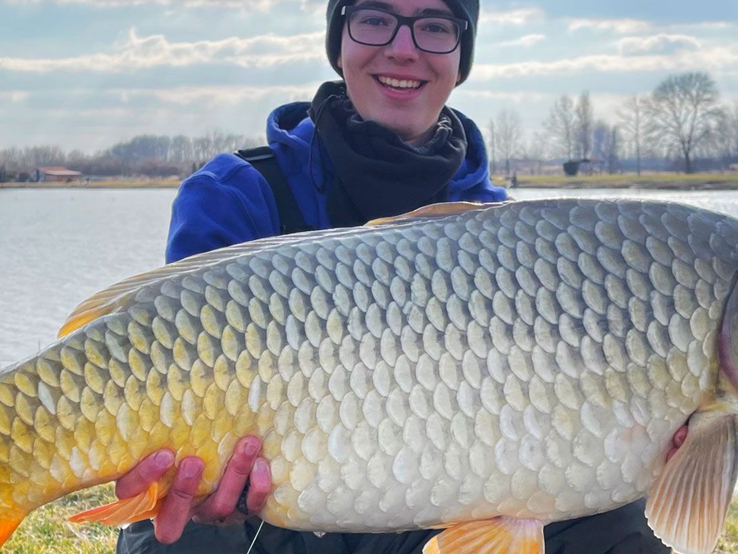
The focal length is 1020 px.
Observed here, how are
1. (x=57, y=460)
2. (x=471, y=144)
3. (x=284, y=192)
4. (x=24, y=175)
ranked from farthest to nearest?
(x=24, y=175) > (x=471, y=144) > (x=284, y=192) > (x=57, y=460)

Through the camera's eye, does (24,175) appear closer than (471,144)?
No

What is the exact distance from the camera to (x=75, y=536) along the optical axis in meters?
2.76

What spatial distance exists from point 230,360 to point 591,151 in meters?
62.5

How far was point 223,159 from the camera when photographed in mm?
1951

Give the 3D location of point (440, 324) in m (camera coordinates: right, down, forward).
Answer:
(0.09, 0.06, 1.30)

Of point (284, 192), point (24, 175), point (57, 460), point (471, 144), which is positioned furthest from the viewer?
point (24, 175)

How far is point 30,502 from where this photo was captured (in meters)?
1.31

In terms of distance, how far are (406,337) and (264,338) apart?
0.18 meters

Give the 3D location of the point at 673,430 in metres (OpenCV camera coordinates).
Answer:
(0.41, 0.20, 1.36)

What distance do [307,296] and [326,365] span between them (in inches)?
3.6

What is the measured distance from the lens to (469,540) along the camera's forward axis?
1.36m

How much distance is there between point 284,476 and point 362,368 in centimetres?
18

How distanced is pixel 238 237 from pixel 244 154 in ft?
0.84

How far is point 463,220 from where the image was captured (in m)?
1.40

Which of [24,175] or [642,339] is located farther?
[24,175]

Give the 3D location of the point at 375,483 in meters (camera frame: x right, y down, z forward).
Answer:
(0.01, 0.26, 1.29)

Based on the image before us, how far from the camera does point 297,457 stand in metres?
1.30

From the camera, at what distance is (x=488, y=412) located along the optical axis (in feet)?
4.24

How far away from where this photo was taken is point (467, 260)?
52.9 inches

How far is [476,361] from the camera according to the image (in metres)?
1.30

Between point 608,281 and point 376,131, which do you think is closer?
point 608,281

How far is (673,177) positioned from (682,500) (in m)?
48.8
